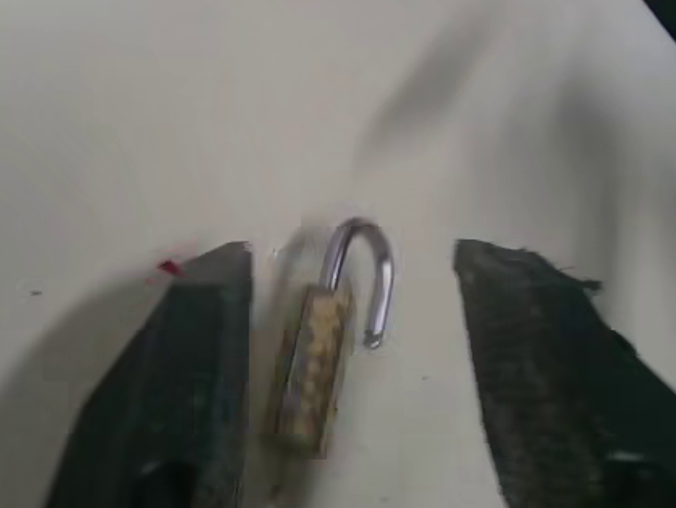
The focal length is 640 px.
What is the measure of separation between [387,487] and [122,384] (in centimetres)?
6.8

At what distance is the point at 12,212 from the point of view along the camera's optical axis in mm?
99

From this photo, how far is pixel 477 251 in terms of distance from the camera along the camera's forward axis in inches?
3.99

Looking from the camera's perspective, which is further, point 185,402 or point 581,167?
point 581,167

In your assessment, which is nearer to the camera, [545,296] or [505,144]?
[545,296]

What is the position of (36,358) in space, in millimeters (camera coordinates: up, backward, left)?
(-16, -94, 45)

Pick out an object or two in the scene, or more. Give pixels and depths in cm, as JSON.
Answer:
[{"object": "small gold-coloured brass padlock", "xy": [314, 369], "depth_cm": 11.7}]

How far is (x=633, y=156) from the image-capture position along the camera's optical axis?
31.1cm

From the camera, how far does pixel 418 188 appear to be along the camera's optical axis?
17.9cm

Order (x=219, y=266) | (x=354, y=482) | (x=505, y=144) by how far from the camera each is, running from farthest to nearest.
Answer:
(x=505, y=144) > (x=354, y=482) > (x=219, y=266)

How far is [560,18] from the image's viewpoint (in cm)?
32.8

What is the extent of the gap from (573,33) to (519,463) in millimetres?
305

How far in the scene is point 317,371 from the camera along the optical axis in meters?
0.117

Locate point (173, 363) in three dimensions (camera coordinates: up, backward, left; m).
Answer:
(-0.012, -0.071, 0.018)

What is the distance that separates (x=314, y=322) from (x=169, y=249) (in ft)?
0.099

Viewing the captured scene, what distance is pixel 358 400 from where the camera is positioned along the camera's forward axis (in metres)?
0.126

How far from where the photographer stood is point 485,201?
0.661ft

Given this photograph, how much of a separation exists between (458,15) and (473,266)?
179mm
